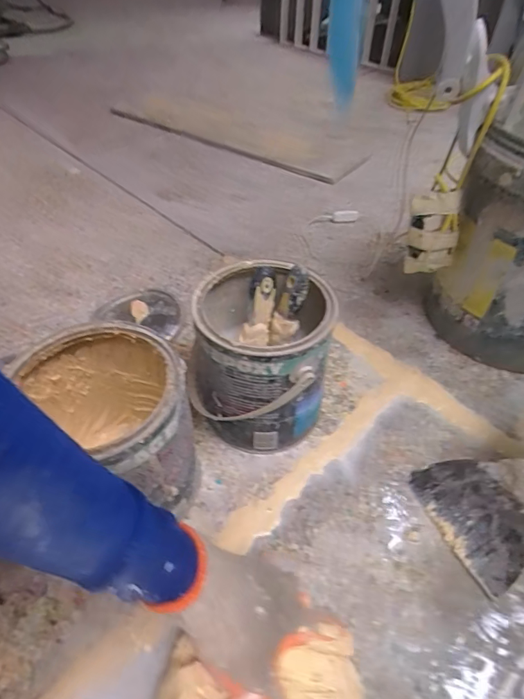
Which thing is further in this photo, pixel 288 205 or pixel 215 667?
pixel 288 205

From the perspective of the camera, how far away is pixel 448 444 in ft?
1.926

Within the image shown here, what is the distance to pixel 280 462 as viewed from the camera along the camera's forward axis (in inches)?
21.89

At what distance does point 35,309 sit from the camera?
76.1 cm

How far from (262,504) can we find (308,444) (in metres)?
0.105

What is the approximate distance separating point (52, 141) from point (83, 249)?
707 millimetres

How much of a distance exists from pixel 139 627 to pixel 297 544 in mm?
182

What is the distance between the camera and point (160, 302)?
747 mm

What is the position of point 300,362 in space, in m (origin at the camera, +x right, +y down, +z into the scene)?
(0.040, 0.014, 0.447)

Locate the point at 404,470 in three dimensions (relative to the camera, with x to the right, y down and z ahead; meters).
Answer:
(0.184, 0.157, 0.552)

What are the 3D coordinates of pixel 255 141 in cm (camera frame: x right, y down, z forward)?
(-2.1, -63.5, 130.3)

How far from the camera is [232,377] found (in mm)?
464

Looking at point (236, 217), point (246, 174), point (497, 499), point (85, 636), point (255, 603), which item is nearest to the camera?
point (255, 603)

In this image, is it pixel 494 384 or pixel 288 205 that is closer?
pixel 494 384

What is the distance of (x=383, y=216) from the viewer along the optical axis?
3.463 feet

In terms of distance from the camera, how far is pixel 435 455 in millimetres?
577

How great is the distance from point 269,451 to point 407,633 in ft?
0.798

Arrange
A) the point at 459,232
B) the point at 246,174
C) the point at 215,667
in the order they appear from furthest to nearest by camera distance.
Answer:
the point at 246,174
the point at 459,232
the point at 215,667

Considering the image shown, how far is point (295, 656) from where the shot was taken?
14.43 inches

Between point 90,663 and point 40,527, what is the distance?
0.830 ft

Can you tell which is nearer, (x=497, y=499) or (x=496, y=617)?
(x=496, y=617)

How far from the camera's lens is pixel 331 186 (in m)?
1.143

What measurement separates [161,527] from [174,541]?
0.013 meters
